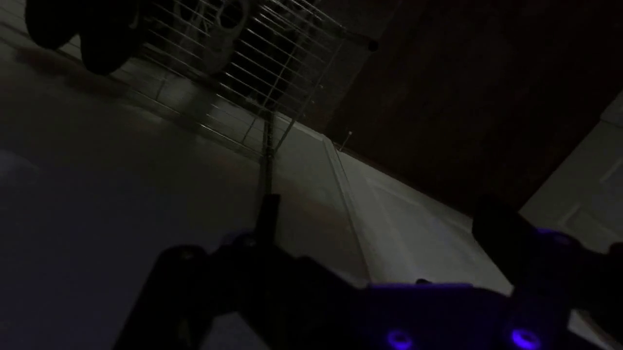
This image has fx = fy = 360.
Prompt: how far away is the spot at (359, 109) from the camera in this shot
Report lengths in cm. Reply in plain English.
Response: The distance from the camera to the spot at (359, 109) is 169.0cm.

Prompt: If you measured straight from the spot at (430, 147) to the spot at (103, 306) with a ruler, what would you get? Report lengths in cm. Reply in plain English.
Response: The 3D distance between the spot at (430, 147) and the spot at (103, 306) comes to 166.8cm.

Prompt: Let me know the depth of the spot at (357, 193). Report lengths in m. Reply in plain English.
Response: The camera is separated from the spot at (357, 193) by 1.316m.

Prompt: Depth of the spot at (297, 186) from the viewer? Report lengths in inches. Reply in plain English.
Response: From the lens, the spot at (297, 186) is about 41.4in away.

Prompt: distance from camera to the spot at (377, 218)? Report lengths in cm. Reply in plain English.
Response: The distance from the camera to the spot at (377, 218) is 120.6cm.

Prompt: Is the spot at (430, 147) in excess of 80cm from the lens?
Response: yes

